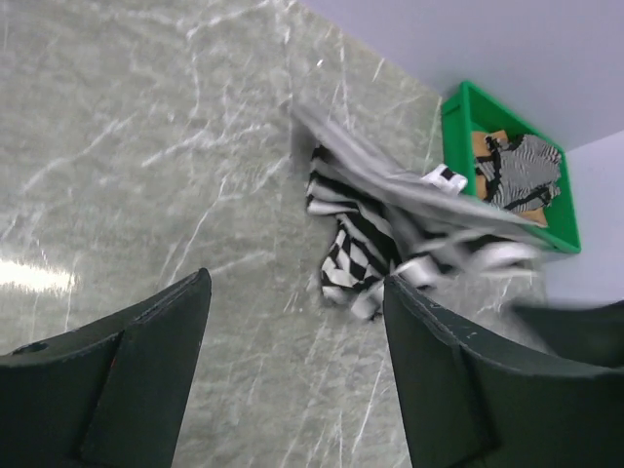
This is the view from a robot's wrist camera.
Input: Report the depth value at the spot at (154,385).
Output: around 9.9 centimeters
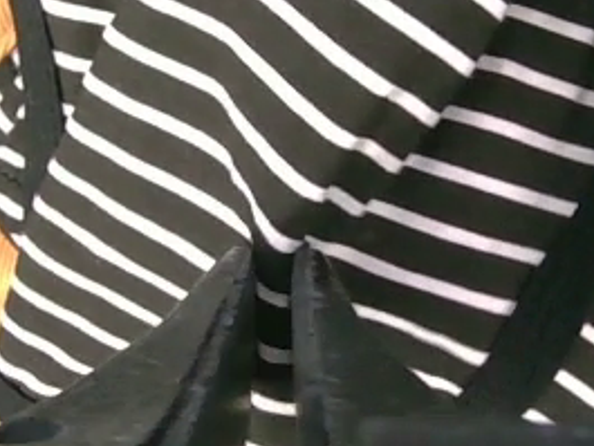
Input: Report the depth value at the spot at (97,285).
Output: around 15.4 centimeters
